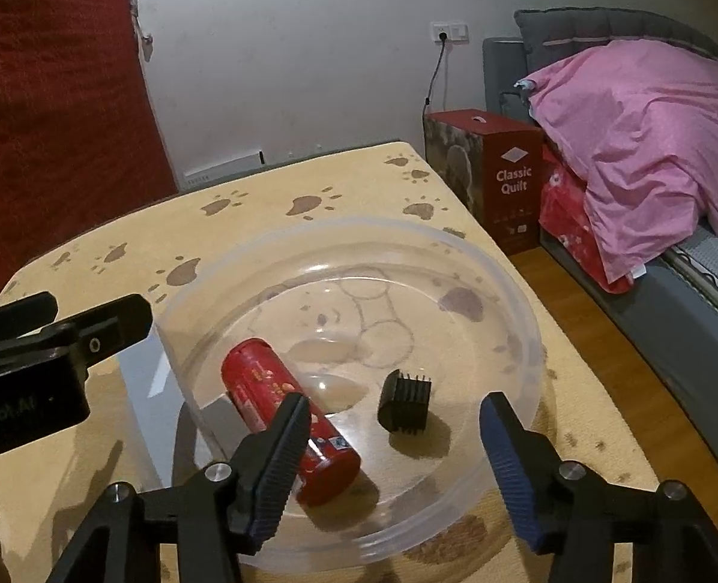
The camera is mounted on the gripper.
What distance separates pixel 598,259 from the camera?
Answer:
Maybe 1.017 m.
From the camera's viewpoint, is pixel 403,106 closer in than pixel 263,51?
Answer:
Nope.
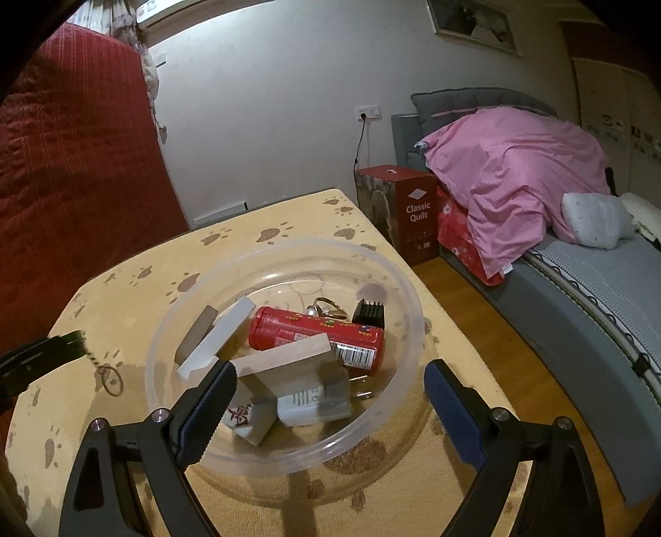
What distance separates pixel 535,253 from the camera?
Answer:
Maybe 0.757 m.
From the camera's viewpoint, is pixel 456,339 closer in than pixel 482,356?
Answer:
Yep.
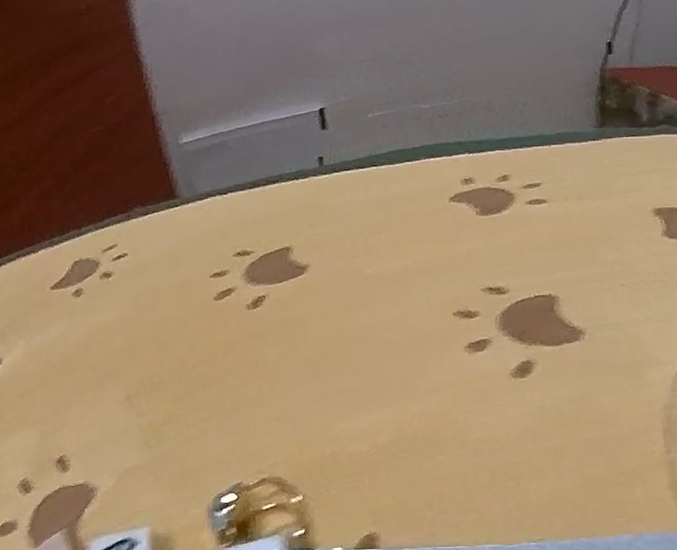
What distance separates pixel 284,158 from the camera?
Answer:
Maybe 1.712 m.
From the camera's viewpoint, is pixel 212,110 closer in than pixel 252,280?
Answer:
Nope.
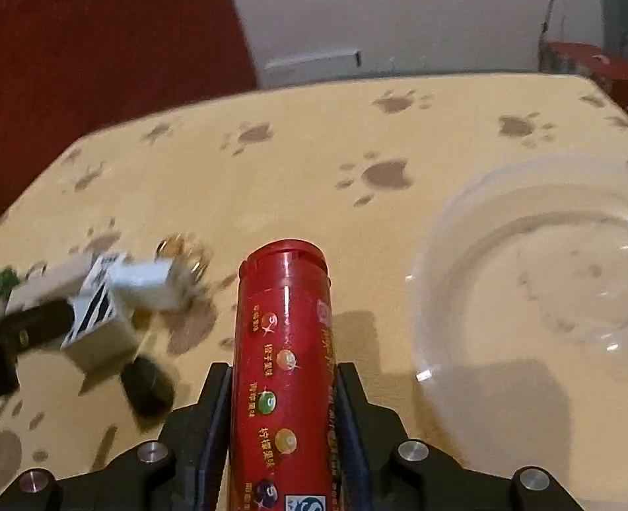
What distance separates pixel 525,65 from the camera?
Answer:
Maybe 1.392 m.
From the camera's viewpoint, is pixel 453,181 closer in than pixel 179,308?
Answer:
Nope.
